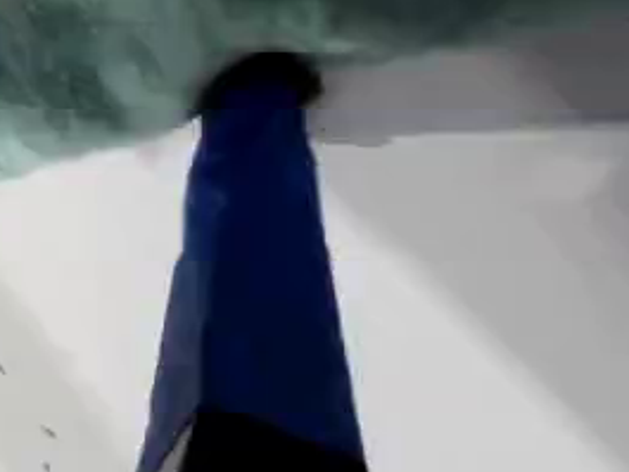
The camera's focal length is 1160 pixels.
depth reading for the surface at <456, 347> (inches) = 6.7
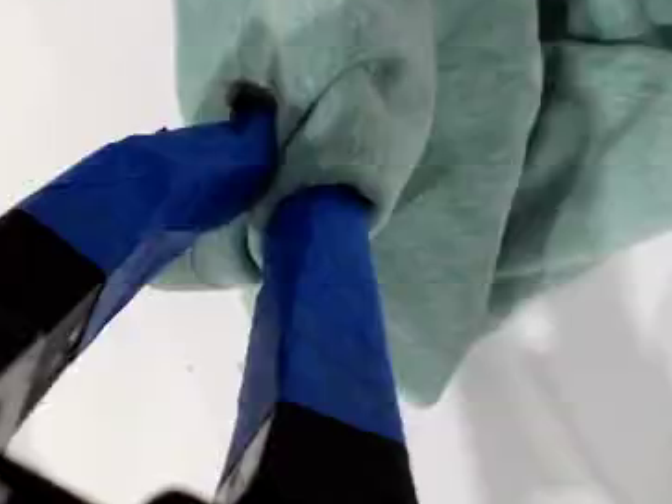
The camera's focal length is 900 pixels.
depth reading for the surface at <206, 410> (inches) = 13.7
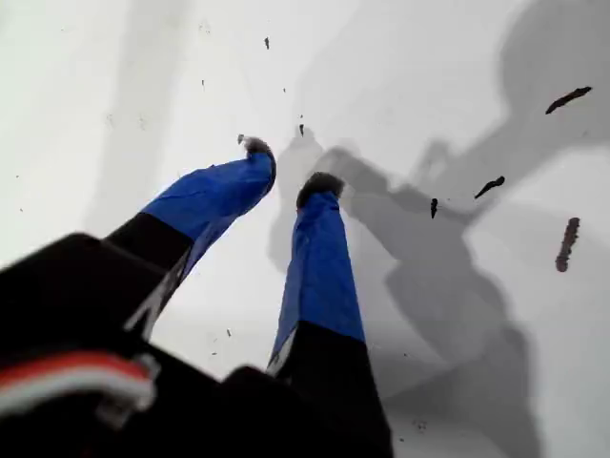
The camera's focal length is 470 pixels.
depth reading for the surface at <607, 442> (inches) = 5.9
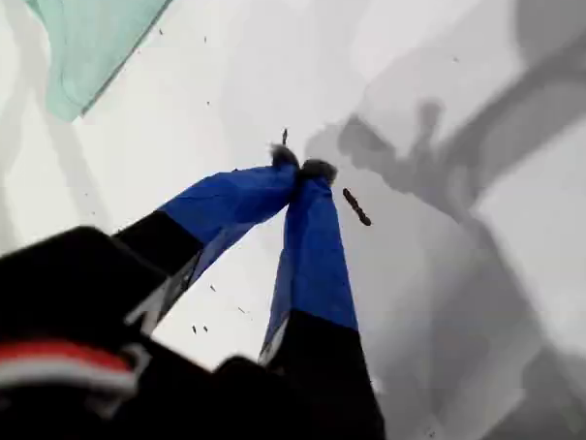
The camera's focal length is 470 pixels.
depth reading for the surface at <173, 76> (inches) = 9.1
